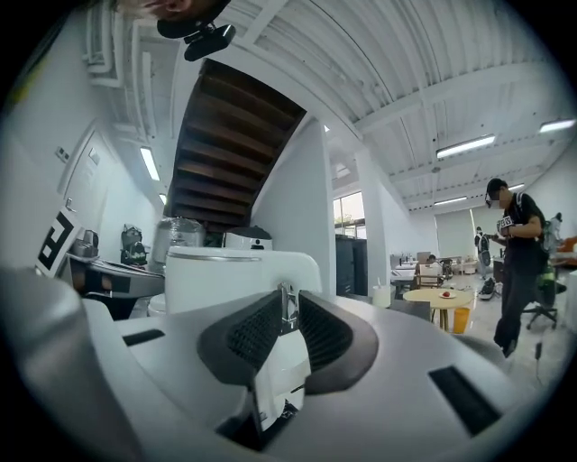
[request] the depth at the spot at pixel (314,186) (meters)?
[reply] Roughly 1.36 m.
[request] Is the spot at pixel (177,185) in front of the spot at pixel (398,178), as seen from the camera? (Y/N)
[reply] Y
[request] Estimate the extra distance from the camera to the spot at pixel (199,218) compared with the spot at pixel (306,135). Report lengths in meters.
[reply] Close to 0.43 m.
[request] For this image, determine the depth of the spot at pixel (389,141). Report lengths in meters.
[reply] About 1.88 m from the camera.
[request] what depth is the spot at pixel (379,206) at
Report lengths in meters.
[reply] Its depth is about 1.64 m.
